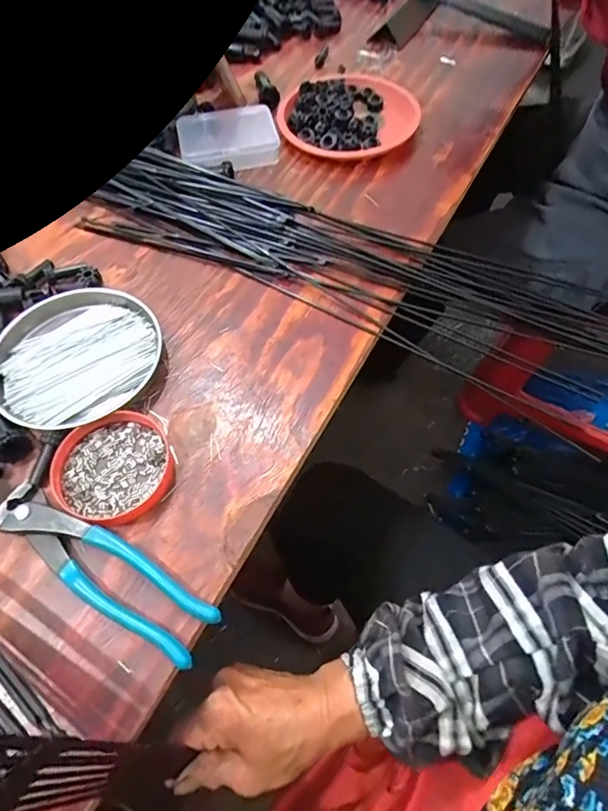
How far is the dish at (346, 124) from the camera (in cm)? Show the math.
Endpoints: (277, 125), (420, 108)
Physical size: about 16.2 cm
Apparent size = sqrt((420 - 277)^2 + (125 - 108)^2) = 144 px
Focal length: about 480 px
Distance = focal length * physical size / apparent size = 480 * 16.2 / 144 = 54.0 cm
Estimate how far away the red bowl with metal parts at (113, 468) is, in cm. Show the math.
Endpoints: (49, 470), (176, 470)
Physical size: about 9.0 cm
Apparent size = 176 - 49 = 127 px
Distance = focal length * physical size / apparent size = 480 * 9.0 / 127 = 34.0 cm
